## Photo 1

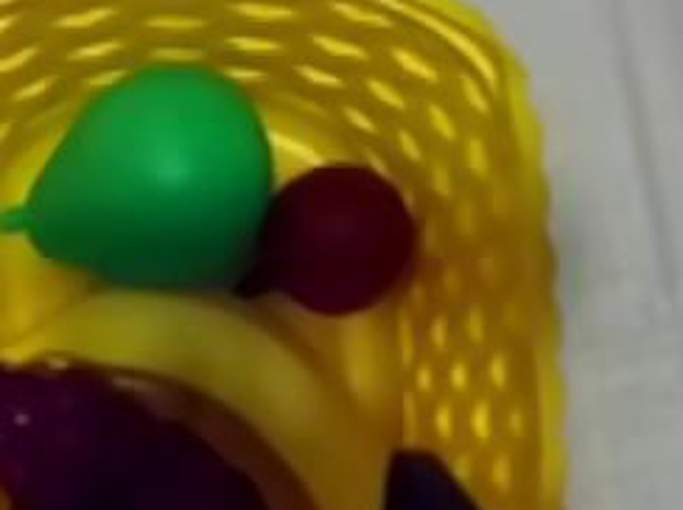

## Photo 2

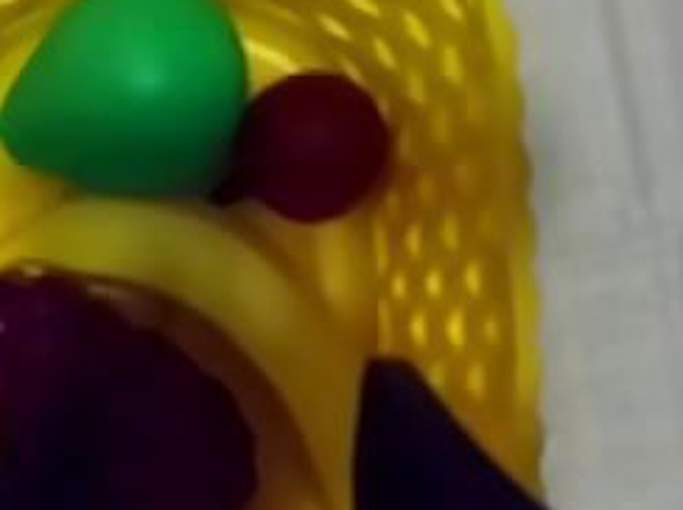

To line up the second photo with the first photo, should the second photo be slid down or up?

down

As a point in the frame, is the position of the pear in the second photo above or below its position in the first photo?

above

